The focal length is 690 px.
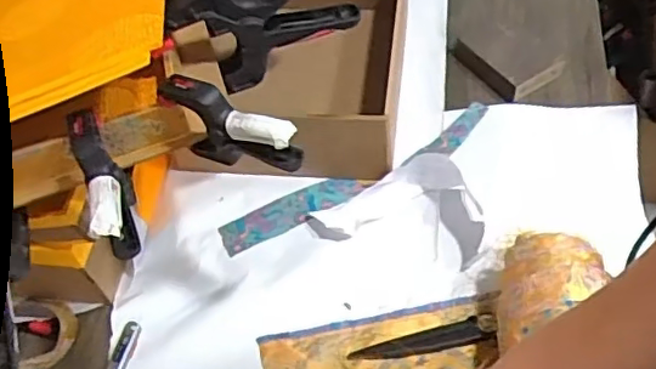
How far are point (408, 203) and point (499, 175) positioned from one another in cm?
12.8

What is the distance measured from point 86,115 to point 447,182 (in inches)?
13.09

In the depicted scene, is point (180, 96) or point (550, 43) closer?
point (180, 96)

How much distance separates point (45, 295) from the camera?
63.3 cm

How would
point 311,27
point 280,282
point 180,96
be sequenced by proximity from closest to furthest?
point 180,96
point 311,27
point 280,282

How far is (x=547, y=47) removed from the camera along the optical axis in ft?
2.378

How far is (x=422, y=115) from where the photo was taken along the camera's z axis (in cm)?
86.4

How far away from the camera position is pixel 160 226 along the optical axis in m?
0.675

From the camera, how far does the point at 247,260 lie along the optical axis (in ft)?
2.106

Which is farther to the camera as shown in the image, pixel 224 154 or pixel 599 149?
pixel 599 149

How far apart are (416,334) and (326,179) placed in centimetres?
18.6

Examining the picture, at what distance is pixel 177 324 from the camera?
0.613 m

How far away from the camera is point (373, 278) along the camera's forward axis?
0.616 metres

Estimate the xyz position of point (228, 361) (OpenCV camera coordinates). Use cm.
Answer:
(-8.5, 15.2, 59.1)

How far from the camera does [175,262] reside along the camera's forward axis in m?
0.649

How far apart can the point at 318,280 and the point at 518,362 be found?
251 mm

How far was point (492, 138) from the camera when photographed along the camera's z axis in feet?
2.315

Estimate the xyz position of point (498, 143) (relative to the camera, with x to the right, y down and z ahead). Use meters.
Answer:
(0.176, -0.042, 0.708)

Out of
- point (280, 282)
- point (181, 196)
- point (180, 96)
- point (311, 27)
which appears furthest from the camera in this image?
point (181, 196)

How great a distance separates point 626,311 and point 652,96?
1.114 m

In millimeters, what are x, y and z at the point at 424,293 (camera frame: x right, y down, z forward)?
(85, 96, 605)

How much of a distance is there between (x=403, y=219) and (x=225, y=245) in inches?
6.78

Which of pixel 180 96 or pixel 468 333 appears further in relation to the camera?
pixel 468 333
